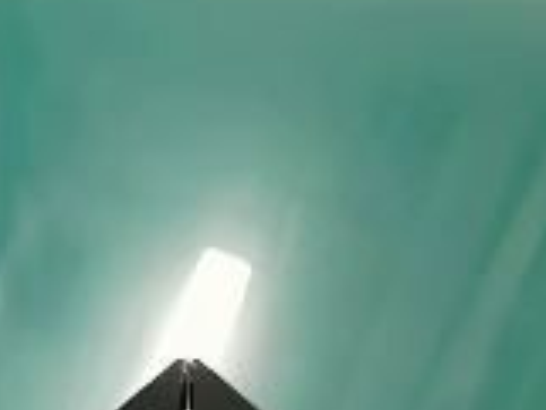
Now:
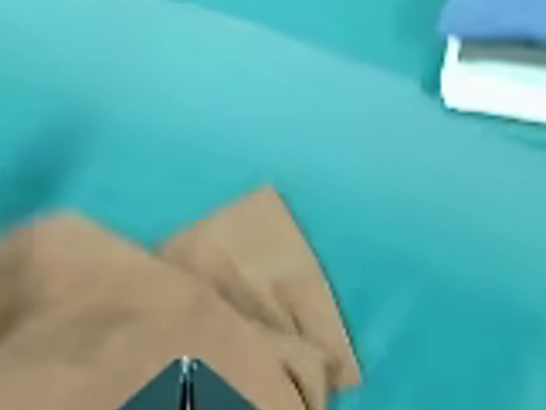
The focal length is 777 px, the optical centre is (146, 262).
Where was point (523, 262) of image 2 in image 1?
out of view
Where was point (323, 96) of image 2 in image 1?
out of view
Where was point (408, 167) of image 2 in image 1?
out of view
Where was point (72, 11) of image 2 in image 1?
out of view
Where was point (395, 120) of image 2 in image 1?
out of view
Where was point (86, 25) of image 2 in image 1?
out of view
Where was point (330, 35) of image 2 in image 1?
out of view
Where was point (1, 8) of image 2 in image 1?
out of view
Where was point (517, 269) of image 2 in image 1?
out of view
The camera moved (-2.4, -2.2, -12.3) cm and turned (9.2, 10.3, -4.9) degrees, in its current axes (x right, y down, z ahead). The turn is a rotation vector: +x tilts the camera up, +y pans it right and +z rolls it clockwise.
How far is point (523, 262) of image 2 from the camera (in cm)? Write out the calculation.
Same point in image 1: out of view, so can't triangulate
Estimated depth: about 56.8 cm
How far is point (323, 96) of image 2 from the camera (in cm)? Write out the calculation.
Same point in image 1: out of view, so can't triangulate
Estimated depth: about 64.4 cm
